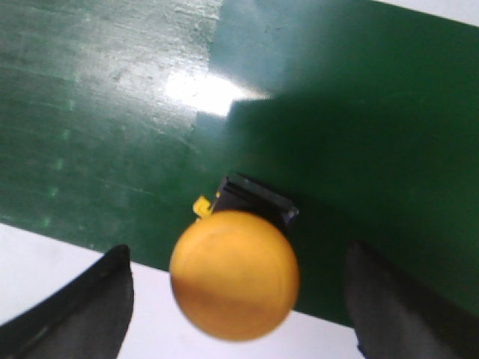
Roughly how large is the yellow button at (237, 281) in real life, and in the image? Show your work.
Real size ≈ 3.7 cm
Edges: (207, 217), (262, 334)
Size in the image = √((262 - 207)² + (334 - 217)²) = 129 px
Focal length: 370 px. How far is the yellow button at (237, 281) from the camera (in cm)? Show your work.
Depth = focal length × real size / size in the image = 370 × 3.7 / 129 = 10.6 cm
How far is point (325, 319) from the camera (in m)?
0.188
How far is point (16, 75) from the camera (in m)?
0.185
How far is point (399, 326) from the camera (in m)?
0.082
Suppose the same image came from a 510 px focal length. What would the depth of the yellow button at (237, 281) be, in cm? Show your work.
Depth = focal length × real size / size in the image = 510 × 3.7 / 129 = 14.6 cm
